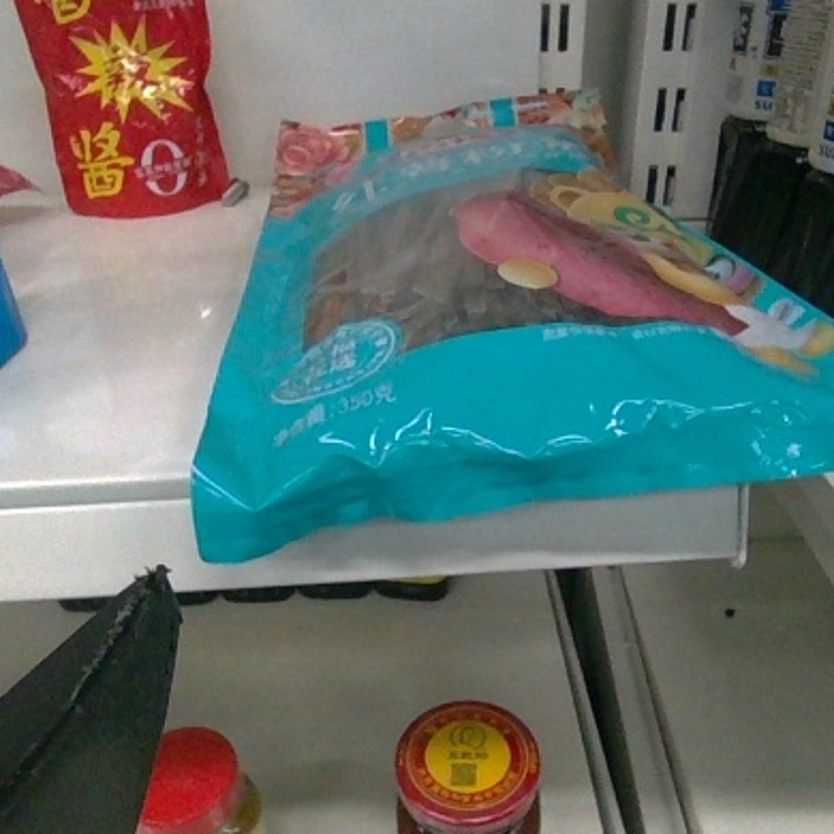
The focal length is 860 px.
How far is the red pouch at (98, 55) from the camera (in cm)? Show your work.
Actual size ≈ 9.6 cm
Endpoints: (36, 73), (207, 25)
Apparent size = √((207 − 36)² + (73 − 25)²) = 178 px
Depth = focal length × actual size ÷ apparent size = 860 × 9.6 ÷ 178 = 46.4 cm
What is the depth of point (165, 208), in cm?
49.9
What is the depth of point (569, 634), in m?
0.639
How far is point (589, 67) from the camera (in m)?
0.560
